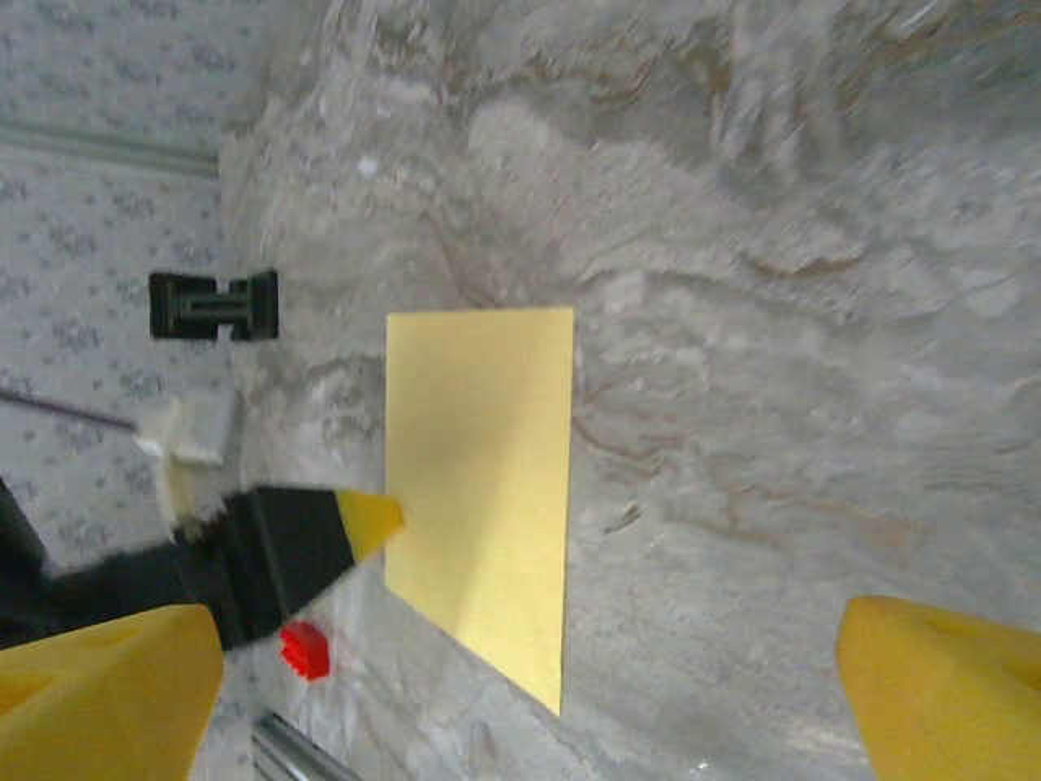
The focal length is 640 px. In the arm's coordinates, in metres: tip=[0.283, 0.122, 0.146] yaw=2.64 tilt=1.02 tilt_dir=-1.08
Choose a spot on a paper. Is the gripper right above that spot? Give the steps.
Paper: pixel (479, 381)
Going straight down, the gripper lands at: (921, 526)
Gap right in the picture ≈ -0.215 m
Gap up in the picture ≈ 0.053 m
Picture right, in the arm's axes = (cos(yaw), sin(yaw)) = (cos(2.64), sin(2.64)) = (-0.877, 0.481)
Picture up, in the arm's axes = (-sin(yaw), cos(yaw)) = (-0.481, -0.877)
Move = gap right × picture right + gap up × picture up = -0.215 × (-0.877, 0.481) + 0.053 × (-0.481, -0.877) = (0.163, -0.150) m
Goal = tip + move = (0.283, 0.122) + (0.163, -0.150) = (0.446, -0.028) m
Length of the move = √(0.163² + (-0.150)²) = 0.222 m
Lined up (within 0.02 m)? 0.222 ≥ 0.02, so no
